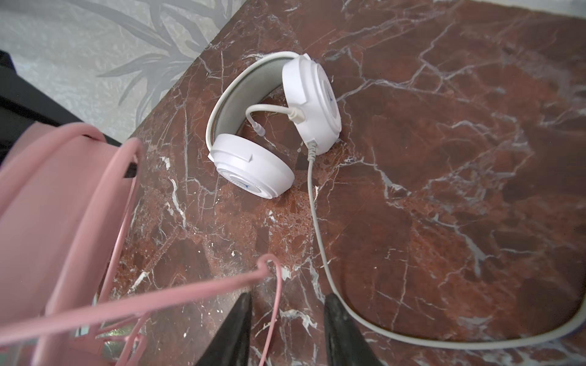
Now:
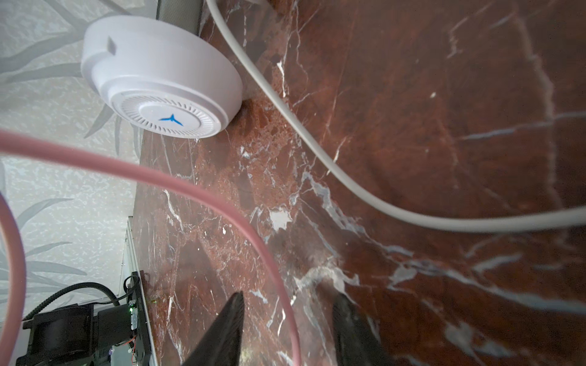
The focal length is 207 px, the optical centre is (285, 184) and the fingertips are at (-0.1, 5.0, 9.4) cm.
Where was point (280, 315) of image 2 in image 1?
[261, 326]
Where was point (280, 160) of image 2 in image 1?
[296, 240]
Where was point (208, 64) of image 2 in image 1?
[285, 178]
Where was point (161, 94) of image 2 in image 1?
[251, 180]
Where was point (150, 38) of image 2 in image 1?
[269, 163]
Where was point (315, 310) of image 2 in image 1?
[286, 331]
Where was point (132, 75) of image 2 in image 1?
[249, 172]
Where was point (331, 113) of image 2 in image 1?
[334, 240]
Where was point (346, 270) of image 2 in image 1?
[312, 318]
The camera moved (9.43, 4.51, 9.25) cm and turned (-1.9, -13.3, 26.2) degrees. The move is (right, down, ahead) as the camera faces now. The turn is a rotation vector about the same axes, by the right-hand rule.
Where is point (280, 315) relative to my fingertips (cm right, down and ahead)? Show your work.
Same point in image 1: (261, 326)
Lens distortion: small
With the camera's turn undone = (261, 326) rotated by (1.9, 13.3, -26.2) degrees = (372, 306)
Parallax in x = 372 - 280 = 92 px
Pixels from centre = 372 - 285 = 87 px
Depth = (focal length · move right - pixels from centre · move ahead) / parallax = (207 · 9.43 - 87 · 9.25) / 92 = (1952.01 - 804.75) / 92 = 1147.26 / 92 = 12.5 cm
Right of the camera ≈ -0.3 cm
Down from the camera ≈ 7.5 cm
From the fingertips = (right, down, depth) - fingertips = (-0.3, 7.5, 12.5) - (-0.1, 5.0, 9.4) = (-0.2, 2.5, 3.1) cm
If I closed now, would that point be between the fingertips? no
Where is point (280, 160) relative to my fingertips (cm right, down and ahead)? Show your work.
Same point in image 1: (296, 240)
Lens distortion: small
With the camera's turn undone = (296, 240) rotated by (1.9, 13.3, -26.2) degrees = (367, 213)
Parallax in x = 367 - 280 = 87 px
Pixels from centre = 367 - 285 = 82 px
Depth = (focal length · move right - pixels from centre · move ahead) / parallax = (207 · 9.43 - 82 · 9.25) / 87 = (1952.01 - 758.5) / 87 = 1193.51 / 87 = 13.7 cm
Right of the camera = (x - centre x) · depth / focal length = (280 - 285) · 13.7 / 207 = -0.3 cm
Down from the camera = (y - centre y) · depth / focal length = (160 - 184) · 13.7 / 207 = -1.6 cm
From the fingertips = (right, down, depth) - fingertips = (-0.3, -1.6, 13.7) - (-0.1, 5.0, 9.4) = (-0.2, -6.6, 4.3) cm
If I closed now, would that point be between the fingertips? no
